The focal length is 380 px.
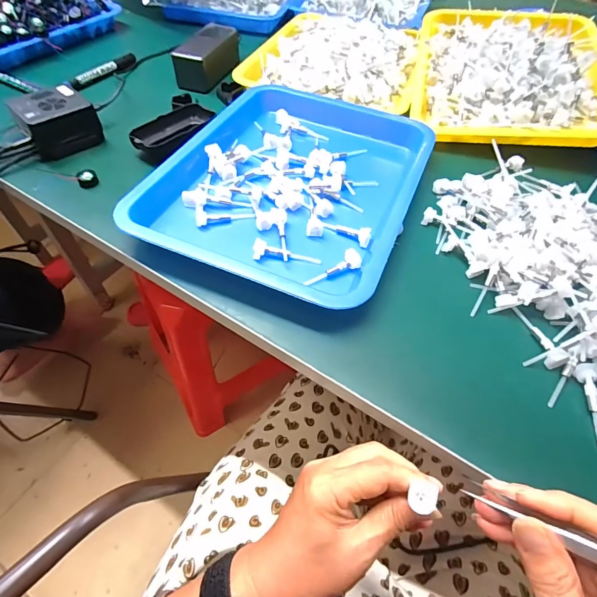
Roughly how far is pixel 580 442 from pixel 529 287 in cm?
13.1

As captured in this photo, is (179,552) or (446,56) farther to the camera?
(446,56)

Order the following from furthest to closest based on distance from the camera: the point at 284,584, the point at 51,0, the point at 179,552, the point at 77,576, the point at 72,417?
the point at 72,417
the point at 77,576
the point at 51,0
the point at 179,552
the point at 284,584

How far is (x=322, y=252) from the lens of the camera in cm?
37.9

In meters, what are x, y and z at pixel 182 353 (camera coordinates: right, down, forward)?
(-0.227, 0.109, 0.738)

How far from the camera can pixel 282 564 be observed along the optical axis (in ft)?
0.75

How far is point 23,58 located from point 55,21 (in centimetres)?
9.3

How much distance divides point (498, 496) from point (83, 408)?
1.08 meters

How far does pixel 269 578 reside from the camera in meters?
0.23

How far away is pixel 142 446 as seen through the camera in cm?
101.4

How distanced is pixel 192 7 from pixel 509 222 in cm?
71.3

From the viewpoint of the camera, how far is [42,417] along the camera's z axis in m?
0.94

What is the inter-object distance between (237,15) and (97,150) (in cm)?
45.7

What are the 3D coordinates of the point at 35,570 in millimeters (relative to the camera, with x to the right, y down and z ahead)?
(-228, 235, 325)

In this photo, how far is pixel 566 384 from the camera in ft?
1.00

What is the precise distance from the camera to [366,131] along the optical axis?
0.51 m

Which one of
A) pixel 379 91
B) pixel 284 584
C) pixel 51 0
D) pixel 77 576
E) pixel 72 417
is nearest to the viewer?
pixel 284 584

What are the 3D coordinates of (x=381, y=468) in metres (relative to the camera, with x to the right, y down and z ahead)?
(0.054, 0.110, 0.244)

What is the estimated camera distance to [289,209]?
1.355 feet

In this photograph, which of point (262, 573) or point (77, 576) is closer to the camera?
point (262, 573)

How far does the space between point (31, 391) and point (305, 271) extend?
114.6cm

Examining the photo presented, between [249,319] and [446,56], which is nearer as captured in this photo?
[249,319]

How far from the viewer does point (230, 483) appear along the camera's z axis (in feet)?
1.50
